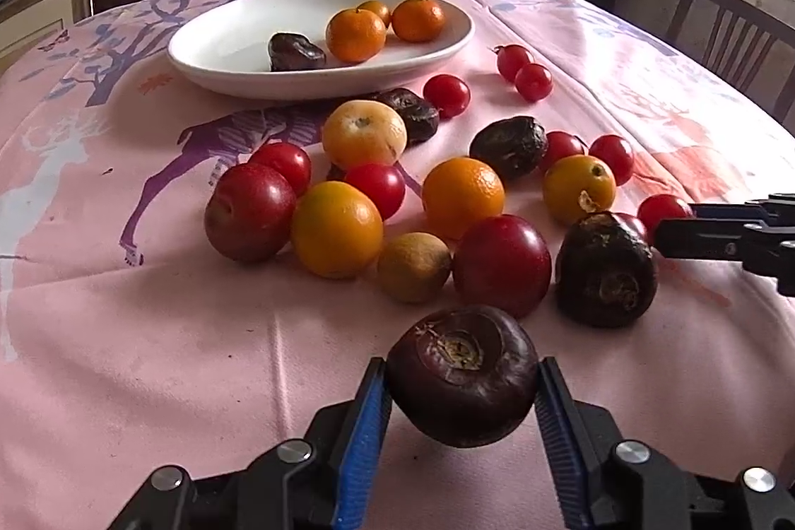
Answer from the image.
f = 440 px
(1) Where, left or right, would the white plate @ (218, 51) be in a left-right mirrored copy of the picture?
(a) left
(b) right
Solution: b
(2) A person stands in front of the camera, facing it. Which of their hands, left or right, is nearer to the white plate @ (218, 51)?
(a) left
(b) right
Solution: b
